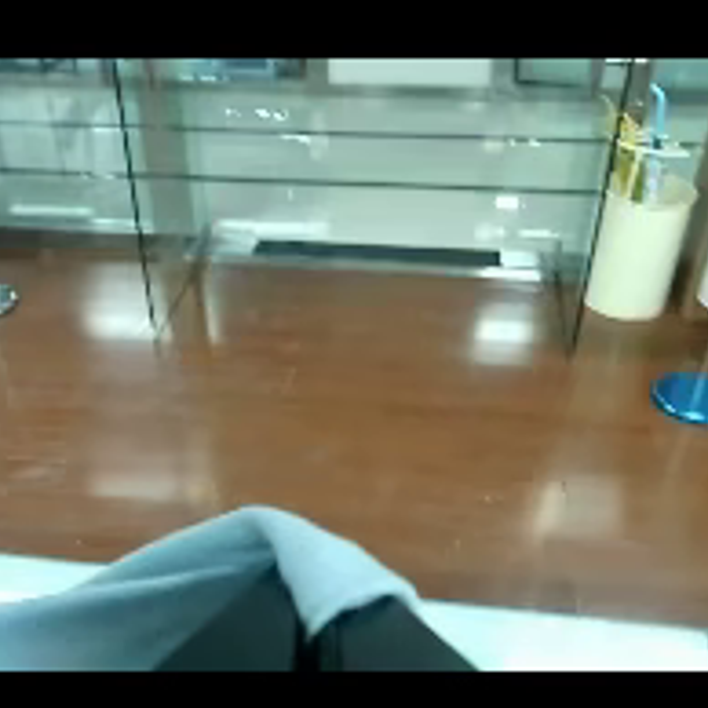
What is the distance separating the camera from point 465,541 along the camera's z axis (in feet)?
3.996

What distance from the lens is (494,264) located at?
199.5cm

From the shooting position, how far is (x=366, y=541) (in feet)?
3.996

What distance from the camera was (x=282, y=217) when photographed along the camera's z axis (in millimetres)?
2013

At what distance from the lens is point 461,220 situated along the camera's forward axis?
1966 mm

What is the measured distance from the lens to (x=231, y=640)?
0.137 m

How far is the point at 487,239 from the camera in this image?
1980 millimetres

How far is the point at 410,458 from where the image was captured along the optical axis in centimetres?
139.8

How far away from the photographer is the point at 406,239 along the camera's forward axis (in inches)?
79.14
